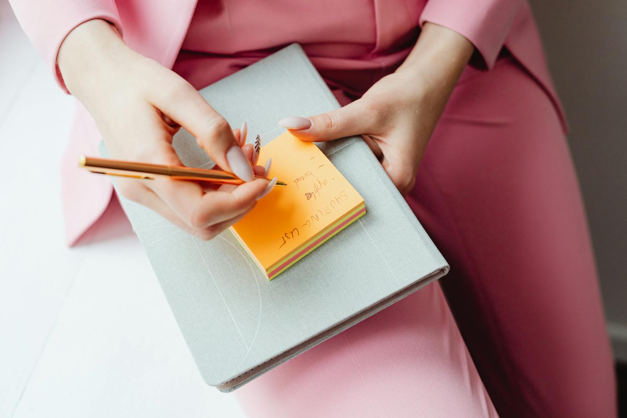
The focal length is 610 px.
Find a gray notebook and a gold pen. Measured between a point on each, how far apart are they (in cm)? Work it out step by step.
Gray notebook: pixel (313, 285), depth ~ 41.0 cm
Gold pen: pixel (159, 170), depth ~ 35.3 cm
Offset in the image plane ~ 11.6 cm
Depth offset = 41.0 - 35.3 = 5.7 cm
Total distance = sqrt(offset in the image plane**2 + depth offset**2) = sqrt(11.6**2 + 5.7**2) = 12.9 cm
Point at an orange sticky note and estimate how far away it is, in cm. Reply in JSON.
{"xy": [297, 206], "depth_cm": 42.0}
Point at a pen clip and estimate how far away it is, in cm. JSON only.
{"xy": [124, 175], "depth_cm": 34.0}
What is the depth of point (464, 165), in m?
0.581
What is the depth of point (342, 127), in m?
0.442
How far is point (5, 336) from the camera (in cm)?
55.3
